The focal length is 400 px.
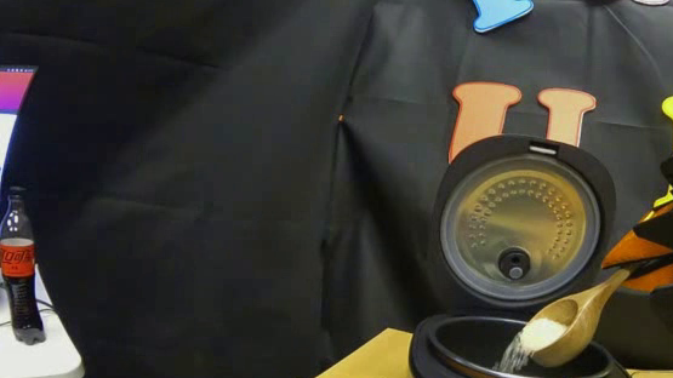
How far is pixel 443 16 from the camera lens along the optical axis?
0.911 meters

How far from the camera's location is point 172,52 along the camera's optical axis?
0.729 m

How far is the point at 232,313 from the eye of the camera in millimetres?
791

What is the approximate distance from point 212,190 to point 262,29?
42.7 centimetres

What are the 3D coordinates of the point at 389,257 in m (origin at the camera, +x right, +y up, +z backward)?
(0.117, -0.173, -0.840)

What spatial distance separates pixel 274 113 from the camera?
86.1 cm

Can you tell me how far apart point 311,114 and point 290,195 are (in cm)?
22.0

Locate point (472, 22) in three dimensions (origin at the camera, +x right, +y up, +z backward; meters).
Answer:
(0.306, 0.496, -0.860)

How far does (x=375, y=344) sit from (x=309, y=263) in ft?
1.010

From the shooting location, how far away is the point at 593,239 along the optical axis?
1.186 ft

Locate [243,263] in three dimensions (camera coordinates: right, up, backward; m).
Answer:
(-0.211, -0.174, -0.813)

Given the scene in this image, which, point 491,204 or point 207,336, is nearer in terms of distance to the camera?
point 491,204

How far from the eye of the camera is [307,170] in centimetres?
89.9

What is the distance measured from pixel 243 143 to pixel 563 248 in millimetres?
671

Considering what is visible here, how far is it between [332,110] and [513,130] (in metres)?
0.434

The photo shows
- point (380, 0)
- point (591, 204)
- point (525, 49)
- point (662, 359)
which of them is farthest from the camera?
point (380, 0)

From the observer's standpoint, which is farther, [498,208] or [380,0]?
[380,0]

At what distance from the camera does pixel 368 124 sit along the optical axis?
895 millimetres

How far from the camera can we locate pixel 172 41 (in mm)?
724

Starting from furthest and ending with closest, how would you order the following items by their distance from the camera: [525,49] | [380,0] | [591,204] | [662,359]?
1. [380,0]
2. [525,49]
3. [662,359]
4. [591,204]

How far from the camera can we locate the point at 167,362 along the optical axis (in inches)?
27.78

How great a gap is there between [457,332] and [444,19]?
88.7cm

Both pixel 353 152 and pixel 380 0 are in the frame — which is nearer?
pixel 353 152
